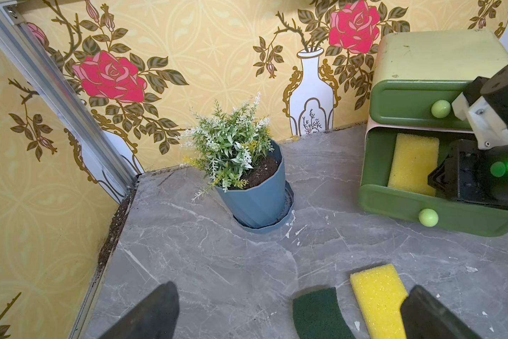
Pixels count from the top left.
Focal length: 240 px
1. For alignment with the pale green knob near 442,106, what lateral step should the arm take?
179 millimetres right
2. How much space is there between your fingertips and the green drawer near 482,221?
270 millimetres
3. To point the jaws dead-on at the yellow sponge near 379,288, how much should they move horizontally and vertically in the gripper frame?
136 millimetres right, 220 millimetres down
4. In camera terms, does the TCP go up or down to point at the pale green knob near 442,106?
Up
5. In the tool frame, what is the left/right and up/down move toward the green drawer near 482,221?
215 millimetres right, 81 millimetres down
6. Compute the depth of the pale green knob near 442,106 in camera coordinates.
269 millimetres
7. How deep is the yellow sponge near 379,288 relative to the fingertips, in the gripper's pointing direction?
169 millimetres
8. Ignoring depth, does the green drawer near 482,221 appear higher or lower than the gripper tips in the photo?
Higher
